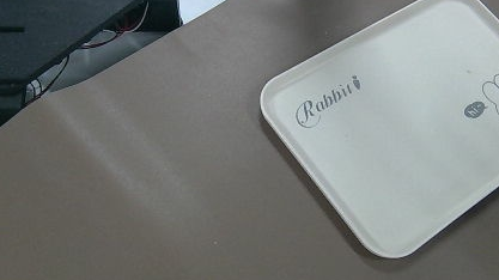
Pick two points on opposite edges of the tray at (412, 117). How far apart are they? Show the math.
True size ≈ 22.4 cm
Edges: (360, 31), (486, 195)
Size in pixels = sqrt((486 - 360)^2 + (195 - 31)^2) = 207 px
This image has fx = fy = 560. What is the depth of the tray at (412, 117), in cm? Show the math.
Distance = focal length * true size / size in pixels = 560 * 22.4 / 207 = 60.6 cm
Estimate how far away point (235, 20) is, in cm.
60.4
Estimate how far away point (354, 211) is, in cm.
52.9
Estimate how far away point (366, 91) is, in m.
0.590
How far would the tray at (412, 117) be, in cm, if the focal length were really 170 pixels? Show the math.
Distance = focal length * true size / size in pixels = 170 * 22.4 / 207 = 18.4 cm
